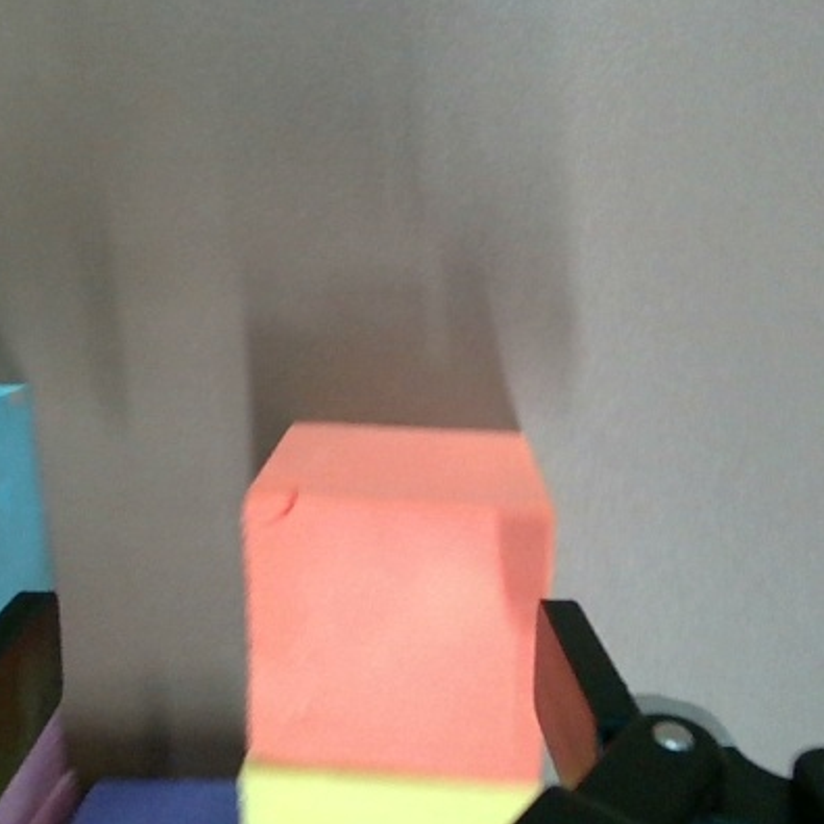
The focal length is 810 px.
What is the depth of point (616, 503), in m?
0.214
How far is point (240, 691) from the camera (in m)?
0.234
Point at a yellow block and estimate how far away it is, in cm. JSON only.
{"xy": [282, 795], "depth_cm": 16.8}
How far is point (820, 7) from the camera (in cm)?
19.1
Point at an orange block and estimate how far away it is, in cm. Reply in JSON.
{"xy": [397, 543], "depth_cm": 15.9}
